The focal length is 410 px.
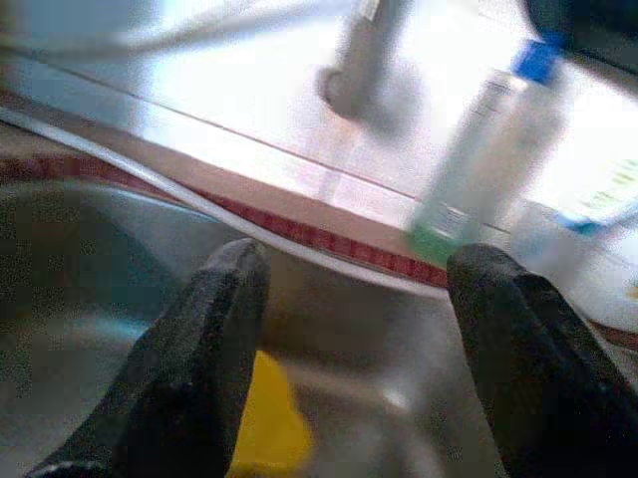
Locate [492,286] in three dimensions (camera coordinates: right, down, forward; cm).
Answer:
(3.6, 1.1, 8.1)

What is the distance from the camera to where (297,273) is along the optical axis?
12.65 inches

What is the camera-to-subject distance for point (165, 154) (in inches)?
14.05

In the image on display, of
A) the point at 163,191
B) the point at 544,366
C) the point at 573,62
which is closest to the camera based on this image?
the point at 544,366

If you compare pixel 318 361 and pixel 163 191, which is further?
pixel 318 361

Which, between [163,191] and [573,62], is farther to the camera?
[573,62]

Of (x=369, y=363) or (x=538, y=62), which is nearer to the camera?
(x=538, y=62)

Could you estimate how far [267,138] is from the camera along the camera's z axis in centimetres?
37.3

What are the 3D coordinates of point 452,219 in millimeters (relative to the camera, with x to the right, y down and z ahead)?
(119, -11, 353)

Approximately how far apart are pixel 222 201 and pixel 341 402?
0.693 feet

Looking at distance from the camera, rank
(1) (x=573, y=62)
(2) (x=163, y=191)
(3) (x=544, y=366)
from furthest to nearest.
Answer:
(1) (x=573, y=62) > (2) (x=163, y=191) > (3) (x=544, y=366)

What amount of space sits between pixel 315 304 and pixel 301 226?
0.067 m

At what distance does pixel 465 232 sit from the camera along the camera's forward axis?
13.96 inches

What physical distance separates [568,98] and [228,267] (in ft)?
1.302

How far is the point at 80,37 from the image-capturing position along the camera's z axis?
0.329 m

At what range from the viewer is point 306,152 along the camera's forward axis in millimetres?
381

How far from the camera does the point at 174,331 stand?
64mm

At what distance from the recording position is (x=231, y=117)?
1.191 feet

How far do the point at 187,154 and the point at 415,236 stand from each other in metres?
0.229

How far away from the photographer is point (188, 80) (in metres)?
0.348

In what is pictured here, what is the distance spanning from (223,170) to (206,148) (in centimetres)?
2.5

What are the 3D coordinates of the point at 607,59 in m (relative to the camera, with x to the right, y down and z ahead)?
(0.245, -0.146, 0.334)

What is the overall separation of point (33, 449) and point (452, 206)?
1.165ft
